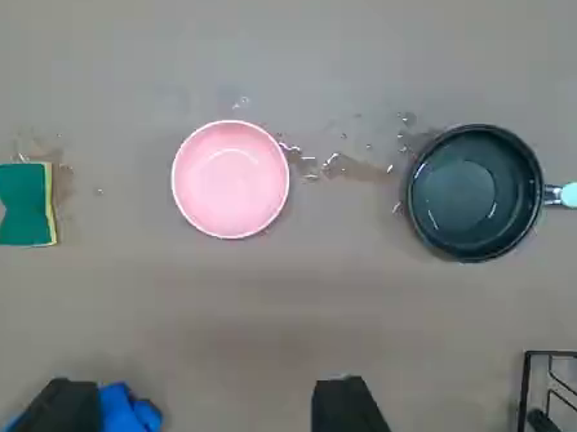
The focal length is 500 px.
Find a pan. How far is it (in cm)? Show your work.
Location: (474, 192)
Endpoints: (480, 124), (527, 234)
Span in the image = sqrt((527 - 480)**2 + (234 - 124)**2) = 120 px
True span ~ 14.6 cm
Distance from the camera = focal length * true span / span in the image = 500 * 14.6 / 120 = 60.8 cm
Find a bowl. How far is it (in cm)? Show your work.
Location: (229, 179)
Endpoints: (230, 120), (230, 239)
Span in the image = 239 - 120 = 119 px
True span ~ 14.1 cm
Distance from the camera = focal length * true span / span in the image = 500 * 14.1 / 119 = 59.2 cm
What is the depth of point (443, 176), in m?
0.61
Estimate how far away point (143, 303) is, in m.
0.65
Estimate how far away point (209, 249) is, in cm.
63.7
